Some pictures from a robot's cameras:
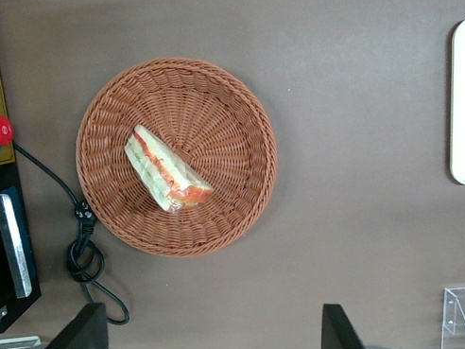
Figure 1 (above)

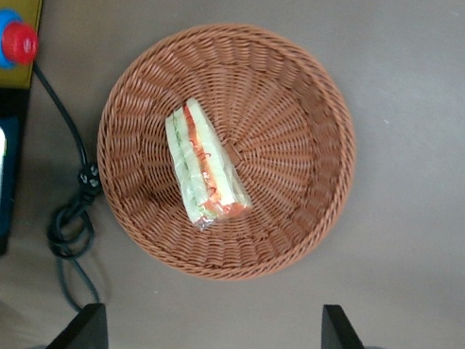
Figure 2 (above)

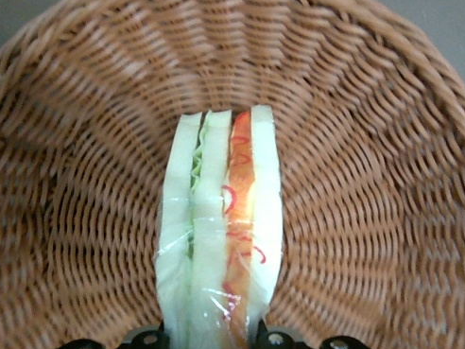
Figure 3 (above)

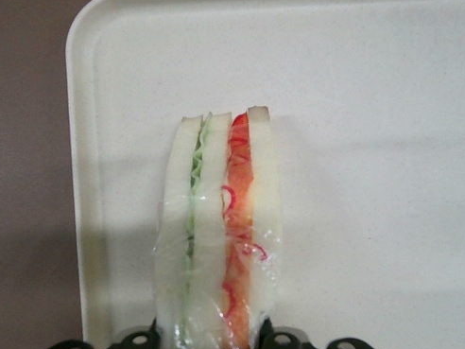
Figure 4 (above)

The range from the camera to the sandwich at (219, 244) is 136mm.
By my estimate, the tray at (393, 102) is 208mm from the camera.
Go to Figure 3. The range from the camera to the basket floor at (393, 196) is 218mm.
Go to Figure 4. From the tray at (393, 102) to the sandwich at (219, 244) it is 139mm.
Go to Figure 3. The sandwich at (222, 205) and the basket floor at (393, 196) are 126mm apart.
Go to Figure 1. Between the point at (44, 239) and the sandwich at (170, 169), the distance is 285mm.
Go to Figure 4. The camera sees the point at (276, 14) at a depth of 212mm.
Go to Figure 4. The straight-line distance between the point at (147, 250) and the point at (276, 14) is 153mm.
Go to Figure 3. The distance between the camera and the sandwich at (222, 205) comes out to 143mm.
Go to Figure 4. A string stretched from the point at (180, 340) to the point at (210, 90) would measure 137mm.
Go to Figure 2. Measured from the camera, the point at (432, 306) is 494mm away.
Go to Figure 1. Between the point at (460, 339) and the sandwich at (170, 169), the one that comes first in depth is the sandwich at (170, 169).
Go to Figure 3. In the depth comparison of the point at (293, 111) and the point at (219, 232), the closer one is the point at (219, 232).
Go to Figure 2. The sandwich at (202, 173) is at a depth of 375mm.
